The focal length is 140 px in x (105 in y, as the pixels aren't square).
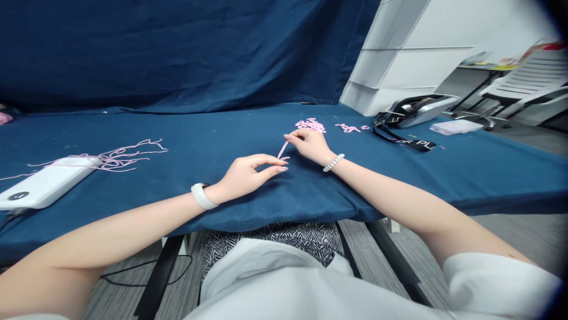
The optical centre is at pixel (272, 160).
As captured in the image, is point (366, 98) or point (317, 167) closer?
point (317, 167)

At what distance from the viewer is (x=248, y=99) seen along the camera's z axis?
62.4cm

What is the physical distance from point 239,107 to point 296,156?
19.14 inches

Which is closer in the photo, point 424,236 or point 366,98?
point 424,236

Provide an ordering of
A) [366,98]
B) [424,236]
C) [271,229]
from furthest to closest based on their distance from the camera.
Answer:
[366,98], [271,229], [424,236]

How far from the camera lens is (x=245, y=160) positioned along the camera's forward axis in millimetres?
219

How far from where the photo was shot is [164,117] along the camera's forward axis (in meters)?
0.585

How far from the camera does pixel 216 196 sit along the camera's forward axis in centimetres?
21.1

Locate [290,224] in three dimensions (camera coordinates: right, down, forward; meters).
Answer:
(0.053, 0.252, 0.412)

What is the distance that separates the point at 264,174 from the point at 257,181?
0.061 feet

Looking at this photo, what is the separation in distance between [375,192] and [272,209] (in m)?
0.175

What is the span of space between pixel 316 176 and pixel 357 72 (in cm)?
62.0

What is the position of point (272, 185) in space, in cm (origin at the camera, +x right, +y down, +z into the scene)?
(0.0, 6.9, 28.1)

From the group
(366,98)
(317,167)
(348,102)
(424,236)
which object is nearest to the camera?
(424,236)

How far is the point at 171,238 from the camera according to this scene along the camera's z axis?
301 mm

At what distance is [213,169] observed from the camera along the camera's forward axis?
318 millimetres

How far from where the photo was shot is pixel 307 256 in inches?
11.86

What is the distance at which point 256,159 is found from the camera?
0.224m

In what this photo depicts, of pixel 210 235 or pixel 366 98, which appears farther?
pixel 366 98

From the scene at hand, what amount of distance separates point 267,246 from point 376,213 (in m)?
0.252

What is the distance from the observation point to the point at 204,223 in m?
0.224

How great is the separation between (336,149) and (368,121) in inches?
10.58

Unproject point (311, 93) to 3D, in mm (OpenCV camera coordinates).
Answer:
(185, -417, 660)
